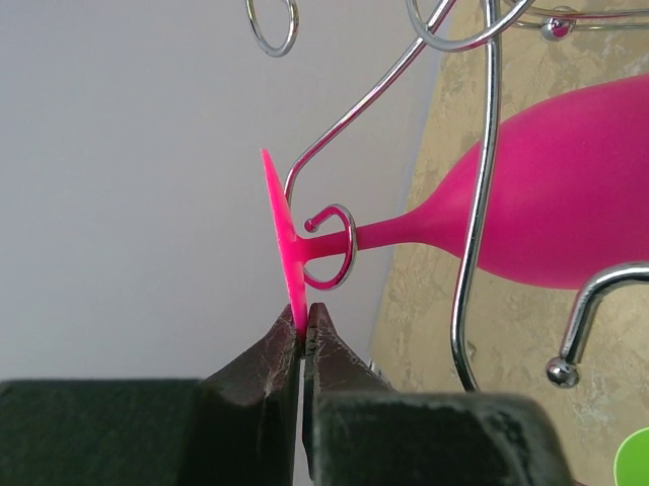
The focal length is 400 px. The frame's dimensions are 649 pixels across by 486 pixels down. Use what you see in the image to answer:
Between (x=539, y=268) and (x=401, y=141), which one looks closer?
(x=539, y=268)

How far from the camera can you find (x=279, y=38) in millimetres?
443

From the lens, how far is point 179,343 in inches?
21.97

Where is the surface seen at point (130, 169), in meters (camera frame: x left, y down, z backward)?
(0.221, -0.085, -0.434)

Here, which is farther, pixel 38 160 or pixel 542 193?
pixel 38 160

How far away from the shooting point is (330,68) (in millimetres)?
483

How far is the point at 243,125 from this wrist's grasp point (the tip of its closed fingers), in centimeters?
37.4

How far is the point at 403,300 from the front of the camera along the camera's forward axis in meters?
0.65

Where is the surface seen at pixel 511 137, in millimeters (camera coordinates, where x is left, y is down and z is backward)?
(-60, -36, -129)

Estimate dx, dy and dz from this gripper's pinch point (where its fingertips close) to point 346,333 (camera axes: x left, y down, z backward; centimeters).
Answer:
(-3.8, 13.1, -55.7)

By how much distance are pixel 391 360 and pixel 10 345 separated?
0.54 m

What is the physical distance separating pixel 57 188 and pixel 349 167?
0.35 metres

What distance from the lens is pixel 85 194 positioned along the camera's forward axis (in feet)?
1.40

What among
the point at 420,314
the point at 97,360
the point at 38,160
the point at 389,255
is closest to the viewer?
the point at 38,160

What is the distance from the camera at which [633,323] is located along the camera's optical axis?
1.169ft

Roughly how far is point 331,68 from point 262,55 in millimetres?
88

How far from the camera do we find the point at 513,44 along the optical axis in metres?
0.43

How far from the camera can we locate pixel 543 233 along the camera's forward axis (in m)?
0.12

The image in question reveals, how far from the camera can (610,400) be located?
379mm

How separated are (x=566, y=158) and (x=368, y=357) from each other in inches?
26.89

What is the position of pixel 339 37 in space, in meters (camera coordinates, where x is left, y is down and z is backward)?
(-0.012, -0.251, -0.472)

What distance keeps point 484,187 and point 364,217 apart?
50.8cm

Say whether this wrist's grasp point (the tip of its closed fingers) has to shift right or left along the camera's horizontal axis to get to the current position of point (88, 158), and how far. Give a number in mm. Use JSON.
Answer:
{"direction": "left", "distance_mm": 247}

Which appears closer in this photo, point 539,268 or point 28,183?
point 539,268

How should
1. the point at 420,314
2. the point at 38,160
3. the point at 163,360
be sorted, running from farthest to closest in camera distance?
the point at 420,314 → the point at 163,360 → the point at 38,160

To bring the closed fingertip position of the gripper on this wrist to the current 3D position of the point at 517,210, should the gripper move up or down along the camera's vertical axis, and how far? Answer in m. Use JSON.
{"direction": "up", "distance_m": 0.036}

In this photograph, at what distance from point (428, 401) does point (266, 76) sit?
0.48 m
